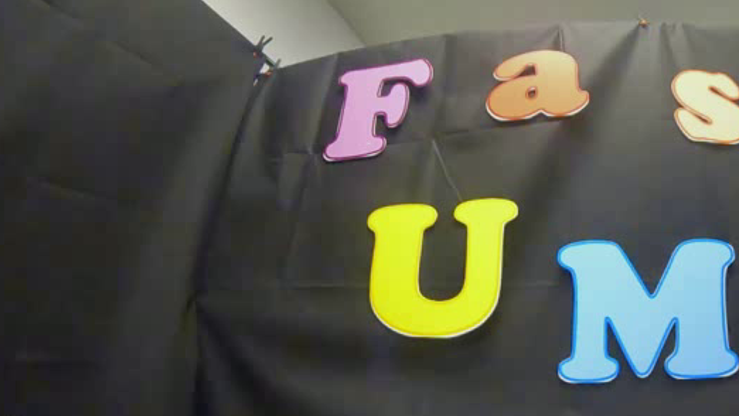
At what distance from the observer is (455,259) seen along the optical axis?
879 mm

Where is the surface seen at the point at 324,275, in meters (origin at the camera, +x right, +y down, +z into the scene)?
(-0.100, 0.160, 0.985)

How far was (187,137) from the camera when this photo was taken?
4.016 feet

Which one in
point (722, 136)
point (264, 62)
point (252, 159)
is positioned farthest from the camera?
point (264, 62)

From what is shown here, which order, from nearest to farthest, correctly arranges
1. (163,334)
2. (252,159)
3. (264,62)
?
(163,334)
(252,159)
(264,62)

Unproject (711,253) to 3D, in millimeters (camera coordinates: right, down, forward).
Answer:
(610, 74, 651)

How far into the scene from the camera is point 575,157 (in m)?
0.86

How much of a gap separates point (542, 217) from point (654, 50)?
22.86 inches

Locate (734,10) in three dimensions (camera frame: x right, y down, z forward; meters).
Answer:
(1.720, -1.342, 1.649)

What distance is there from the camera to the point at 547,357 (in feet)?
2.36

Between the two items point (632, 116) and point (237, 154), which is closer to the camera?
point (632, 116)

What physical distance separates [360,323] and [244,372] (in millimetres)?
315

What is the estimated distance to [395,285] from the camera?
0.91 meters

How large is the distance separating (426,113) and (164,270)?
0.76 metres

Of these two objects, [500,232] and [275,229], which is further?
[275,229]

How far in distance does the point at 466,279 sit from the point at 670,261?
39.2 centimetres

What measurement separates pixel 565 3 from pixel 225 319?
232.5cm

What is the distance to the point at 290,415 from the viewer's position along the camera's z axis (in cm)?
89.2

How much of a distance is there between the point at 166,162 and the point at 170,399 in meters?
0.68

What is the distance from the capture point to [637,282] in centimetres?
69.9

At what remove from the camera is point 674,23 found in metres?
0.92

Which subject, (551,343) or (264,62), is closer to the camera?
(551,343)

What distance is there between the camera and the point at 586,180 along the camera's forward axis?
0.82 meters
